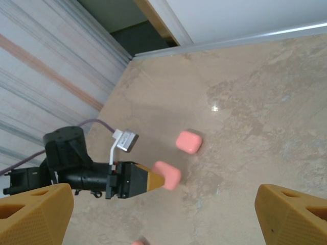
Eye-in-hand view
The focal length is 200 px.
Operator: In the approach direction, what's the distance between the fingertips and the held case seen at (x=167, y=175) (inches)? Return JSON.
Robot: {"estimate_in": 9.2}
